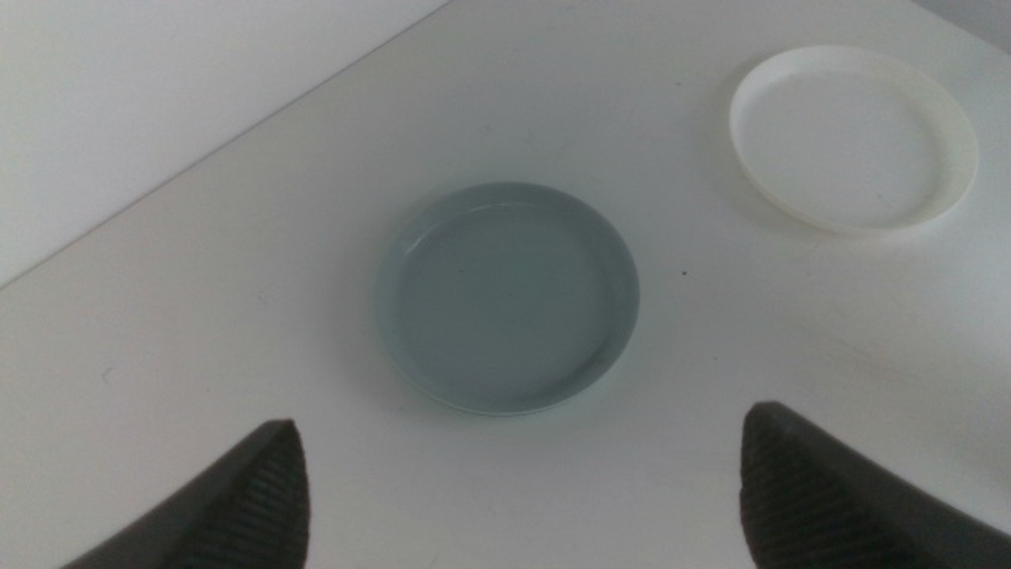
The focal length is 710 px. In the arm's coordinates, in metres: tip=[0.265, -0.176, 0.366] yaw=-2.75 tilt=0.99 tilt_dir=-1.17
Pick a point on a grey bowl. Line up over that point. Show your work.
Grey bowl: at (509, 293)
Spot straight below the gripper: below the picture
Gap right in the picture ≈ -0.011 m
Gap up in the picture ≈ 0.253 m
Picture right, in the arm's axes = (cos(yaw), sin(yaw)) = (cos(-2.75), sin(-2.75)) = (-0.924, -0.382)
Picture up, in the arm's axes = (-sin(yaw), cos(yaw)) = (0.382, -0.924)
Move = gap right × picture right + gap up × picture up = -0.011 × (-0.924, -0.382) + 0.253 × (0.382, -0.924) = (0.107, -0.230) m
Goal = tip + move = (0.265, -0.176) + (0.107, -0.230) = (0.372, -0.406) m
Length of the move = √(0.107² + (-0.230)²) = 0.254 m
Lined up before the move (within 0.02 m)? 0.254 ≥ 0.02, so no
